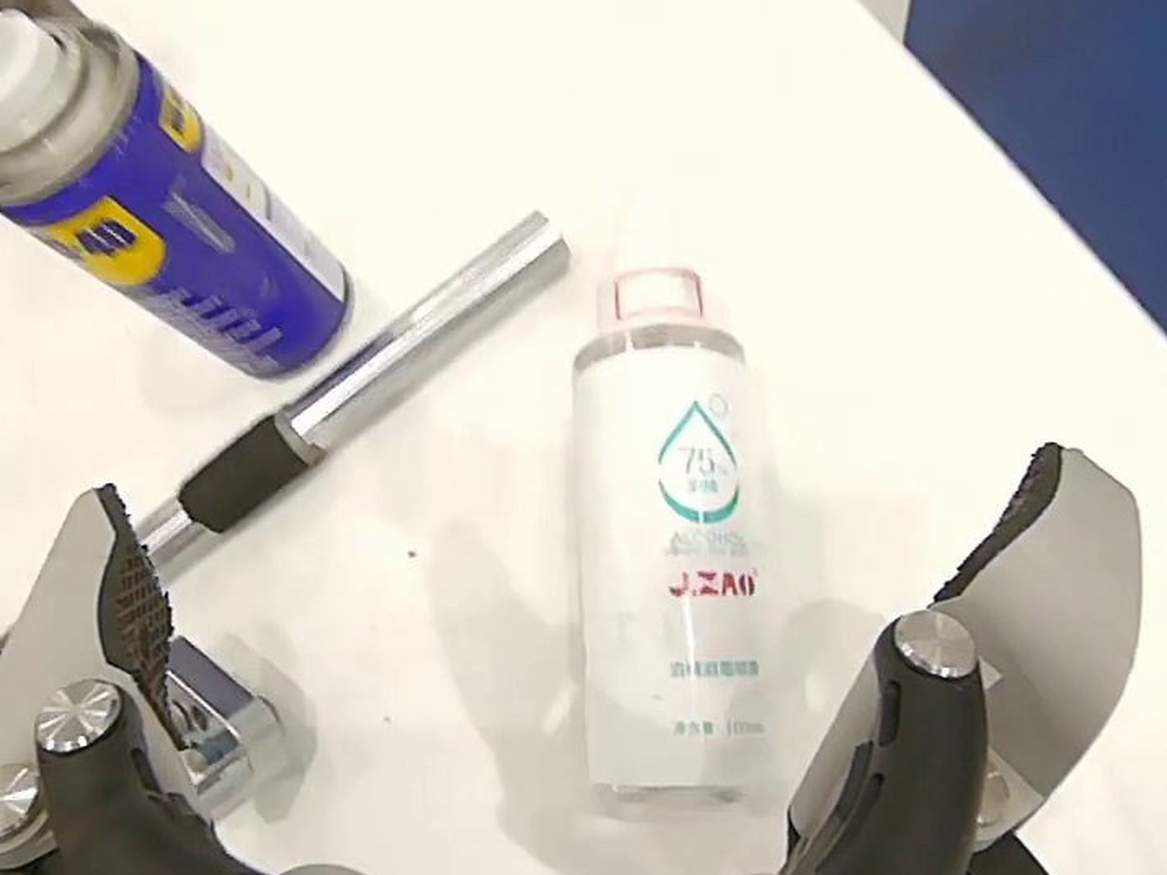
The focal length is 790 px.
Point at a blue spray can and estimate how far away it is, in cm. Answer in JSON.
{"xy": [74, 136], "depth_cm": 15.0}
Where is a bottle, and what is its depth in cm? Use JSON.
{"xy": [661, 400], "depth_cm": 17.6}
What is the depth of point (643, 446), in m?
0.175
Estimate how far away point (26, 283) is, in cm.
27.8
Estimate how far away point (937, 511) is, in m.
0.174
